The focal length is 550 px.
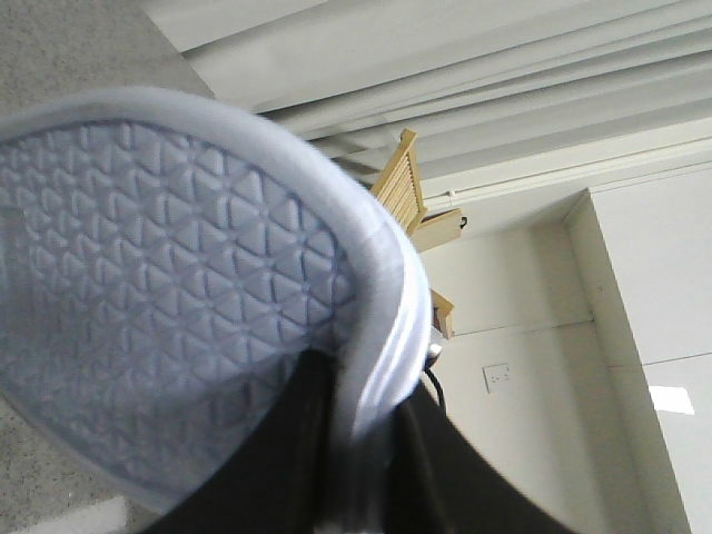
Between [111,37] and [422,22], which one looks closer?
[111,37]

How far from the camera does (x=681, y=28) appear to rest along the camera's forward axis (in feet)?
2.693

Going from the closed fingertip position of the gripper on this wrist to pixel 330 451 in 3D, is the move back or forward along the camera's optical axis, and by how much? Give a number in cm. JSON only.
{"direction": "back", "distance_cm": 2.6}

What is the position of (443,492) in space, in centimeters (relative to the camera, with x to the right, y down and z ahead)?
(1.1, 3.1, 7.0)

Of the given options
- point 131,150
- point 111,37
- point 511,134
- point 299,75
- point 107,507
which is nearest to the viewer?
point 131,150

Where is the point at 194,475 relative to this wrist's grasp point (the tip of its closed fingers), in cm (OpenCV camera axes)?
(-3.6, 1.8, 0.6)

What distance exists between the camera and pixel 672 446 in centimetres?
109.6

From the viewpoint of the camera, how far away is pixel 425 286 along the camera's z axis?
10.5 centimetres

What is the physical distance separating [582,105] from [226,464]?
108.7 centimetres

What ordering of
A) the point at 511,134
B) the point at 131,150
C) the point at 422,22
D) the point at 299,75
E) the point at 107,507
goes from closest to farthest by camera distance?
the point at 131,150 < the point at 107,507 < the point at 422,22 < the point at 299,75 < the point at 511,134

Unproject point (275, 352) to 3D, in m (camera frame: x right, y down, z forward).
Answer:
(-0.017, 0.022, 0.112)

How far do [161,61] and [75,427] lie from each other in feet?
1.921

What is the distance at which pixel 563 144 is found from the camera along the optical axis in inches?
45.78

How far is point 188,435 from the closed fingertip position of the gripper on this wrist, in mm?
37

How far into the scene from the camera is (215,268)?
0.113m

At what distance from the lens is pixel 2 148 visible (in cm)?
12.7

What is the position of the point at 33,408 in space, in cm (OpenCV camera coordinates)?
(-7.5, 3.8, 12.8)

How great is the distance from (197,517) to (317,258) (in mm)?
54

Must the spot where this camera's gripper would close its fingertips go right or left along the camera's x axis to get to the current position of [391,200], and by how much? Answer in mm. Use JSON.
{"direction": "right", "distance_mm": 65}

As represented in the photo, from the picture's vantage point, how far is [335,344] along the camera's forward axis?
108mm

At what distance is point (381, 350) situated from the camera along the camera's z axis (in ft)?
0.306

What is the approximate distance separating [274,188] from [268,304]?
0.92 inches

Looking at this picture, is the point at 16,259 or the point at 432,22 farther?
the point at 432,22

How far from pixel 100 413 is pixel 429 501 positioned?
0.292ft

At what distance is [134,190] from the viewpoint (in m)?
0.116

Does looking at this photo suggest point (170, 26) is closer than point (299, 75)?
Yes

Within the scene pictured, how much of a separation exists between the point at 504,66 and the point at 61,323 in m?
0.843
